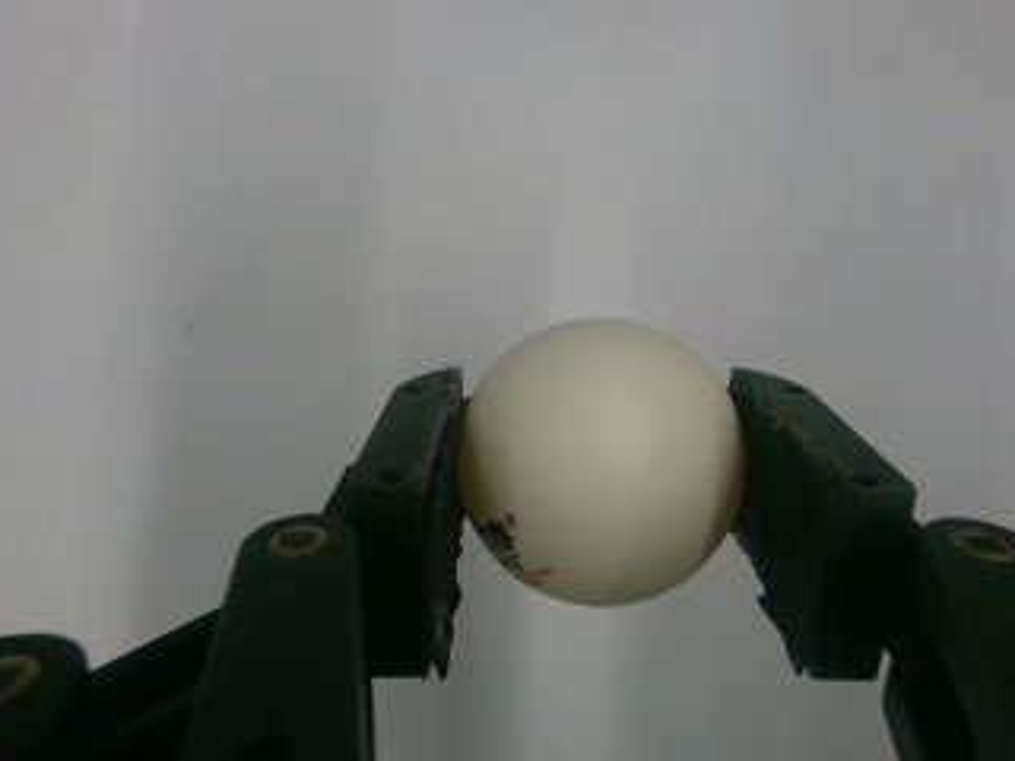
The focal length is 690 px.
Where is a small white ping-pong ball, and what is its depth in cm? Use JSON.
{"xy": [597, 461], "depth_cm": 7.2}
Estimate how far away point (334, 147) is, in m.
0.21
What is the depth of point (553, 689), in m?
0.19
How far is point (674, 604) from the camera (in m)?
0.20
